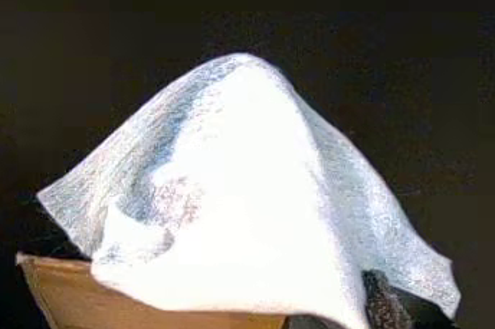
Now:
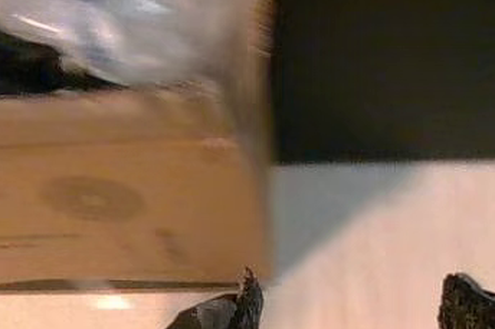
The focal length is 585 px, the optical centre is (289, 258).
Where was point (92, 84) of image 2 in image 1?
out of view
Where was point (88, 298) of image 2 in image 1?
out of view
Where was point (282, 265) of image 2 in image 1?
out of view
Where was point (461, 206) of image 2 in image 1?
out of view
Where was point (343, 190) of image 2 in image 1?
out of view
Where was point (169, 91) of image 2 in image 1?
out of view
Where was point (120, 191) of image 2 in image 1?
out of view
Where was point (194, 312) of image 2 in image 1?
on the gripper
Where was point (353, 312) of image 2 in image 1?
out of view
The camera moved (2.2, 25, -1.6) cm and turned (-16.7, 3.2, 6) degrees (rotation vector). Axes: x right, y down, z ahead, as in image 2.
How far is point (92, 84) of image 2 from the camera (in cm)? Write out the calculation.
Same point in image 1: out of view, so can't triangulate
Estimated depth ~ 36.7 cm
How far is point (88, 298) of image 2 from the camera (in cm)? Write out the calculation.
Same point in image 1: out of view, so can't triangulate
Estimated depth ~ 74.9 cm
